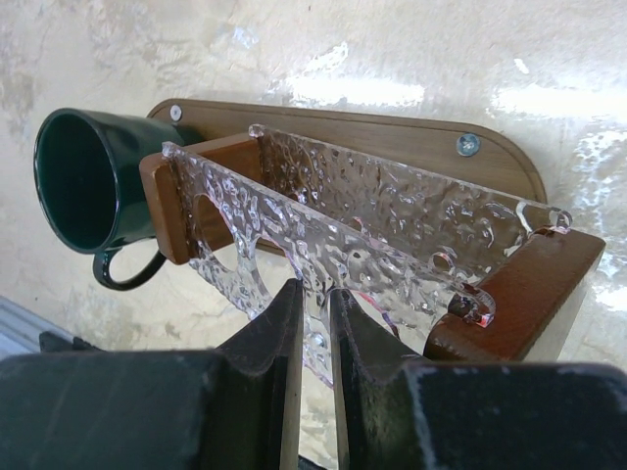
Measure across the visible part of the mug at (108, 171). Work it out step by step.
Real size ≈ 8.8 cm
Edges: (85, 253), (124, 117)
Apparent size = sqrt((124 - 85)^2 + (253 - 117)^2) = 141 px
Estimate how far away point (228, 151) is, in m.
0.219
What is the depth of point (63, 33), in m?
0.389
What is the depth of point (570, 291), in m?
0.103
